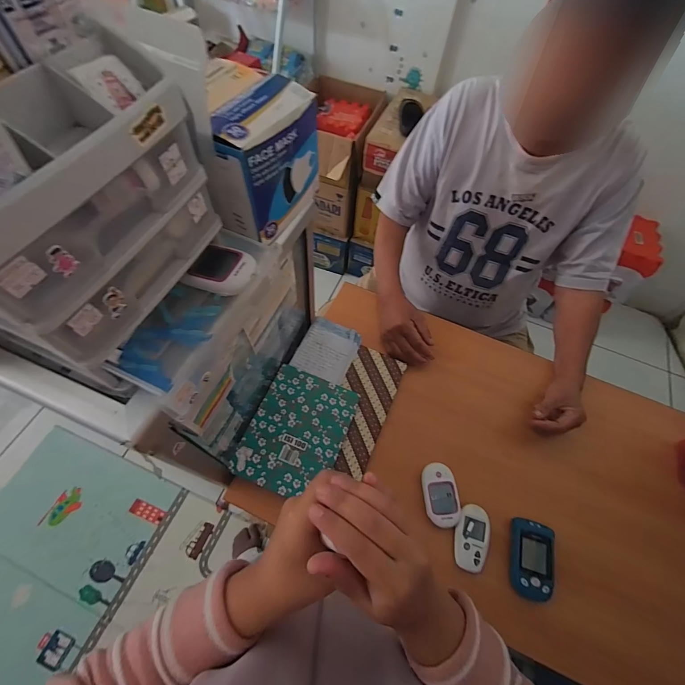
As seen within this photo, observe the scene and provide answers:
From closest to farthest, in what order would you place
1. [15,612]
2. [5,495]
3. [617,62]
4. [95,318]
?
[95,318] → [617,62] → [15,612] → [5,495]

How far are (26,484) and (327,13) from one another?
78.93 inches

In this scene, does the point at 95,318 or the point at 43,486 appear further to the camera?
the point at 43,486

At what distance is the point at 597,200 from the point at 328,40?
4.019ft

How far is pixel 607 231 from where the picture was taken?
0.683 metres

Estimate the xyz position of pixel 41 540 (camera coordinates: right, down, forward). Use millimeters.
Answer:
(-1014, 667, 1155)

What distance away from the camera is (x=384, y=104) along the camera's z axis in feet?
4.258

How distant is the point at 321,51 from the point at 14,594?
218.9 centimetres

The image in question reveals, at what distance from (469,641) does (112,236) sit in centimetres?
42.1

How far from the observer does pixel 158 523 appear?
1.192 m

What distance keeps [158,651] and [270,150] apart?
1.474 ft

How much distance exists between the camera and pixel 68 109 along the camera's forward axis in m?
0.234

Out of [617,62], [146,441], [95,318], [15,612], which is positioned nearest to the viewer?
[95,318]

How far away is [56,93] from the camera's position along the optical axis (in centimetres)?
22.4

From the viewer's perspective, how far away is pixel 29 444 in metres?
1.358

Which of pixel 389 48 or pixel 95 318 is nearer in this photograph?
pixel 95 318

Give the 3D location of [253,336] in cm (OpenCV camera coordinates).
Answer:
(-12.1, -0.9, 46.5)

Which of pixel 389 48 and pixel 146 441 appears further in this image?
pixel 389 48

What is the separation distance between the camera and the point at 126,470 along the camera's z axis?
1.257 m

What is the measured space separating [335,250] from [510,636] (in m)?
1.386

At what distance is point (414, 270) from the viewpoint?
0.894 metres

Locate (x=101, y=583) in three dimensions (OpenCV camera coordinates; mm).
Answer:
(-785, 785, 1116)

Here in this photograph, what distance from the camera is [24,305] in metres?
0.211
